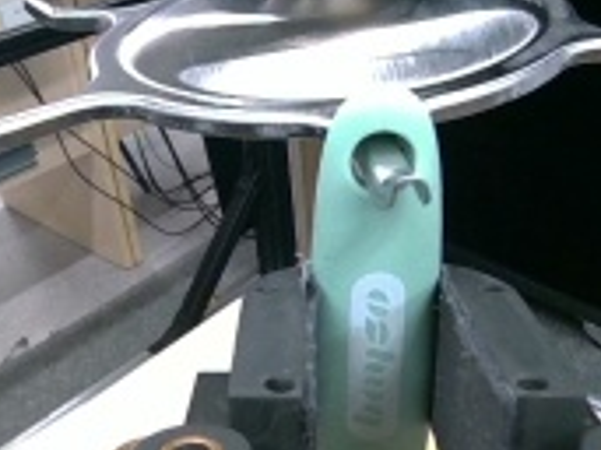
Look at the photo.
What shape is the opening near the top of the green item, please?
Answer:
The opening is round.
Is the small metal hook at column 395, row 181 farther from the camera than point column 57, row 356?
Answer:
Nope
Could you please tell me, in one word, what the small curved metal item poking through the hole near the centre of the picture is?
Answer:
Hook
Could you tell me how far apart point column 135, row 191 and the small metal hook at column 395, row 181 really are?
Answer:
2.25 m
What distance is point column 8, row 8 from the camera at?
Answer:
1.49 m
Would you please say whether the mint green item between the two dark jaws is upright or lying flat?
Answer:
It is upright.
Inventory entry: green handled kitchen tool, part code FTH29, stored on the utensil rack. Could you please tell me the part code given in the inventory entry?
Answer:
The part code is FTH29.
